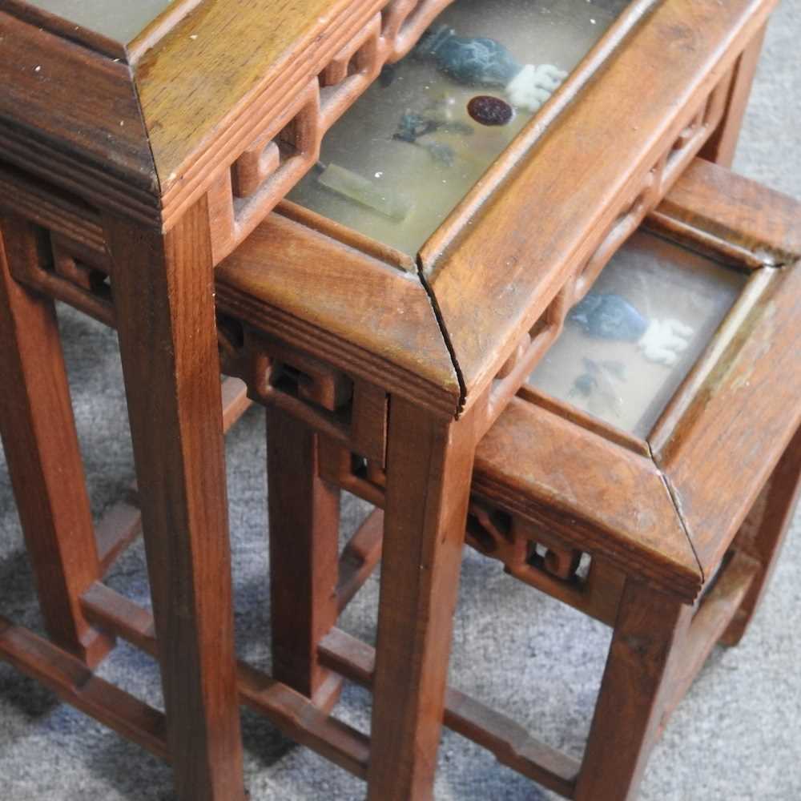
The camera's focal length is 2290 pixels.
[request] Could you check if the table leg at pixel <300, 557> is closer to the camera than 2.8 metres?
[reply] yes
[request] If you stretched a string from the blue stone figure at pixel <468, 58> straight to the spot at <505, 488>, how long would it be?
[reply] around 0.23 metres
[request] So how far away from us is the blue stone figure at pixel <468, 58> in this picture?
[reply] around 1.21 metres
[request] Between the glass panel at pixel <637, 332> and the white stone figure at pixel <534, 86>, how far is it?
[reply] around 0.15 metres
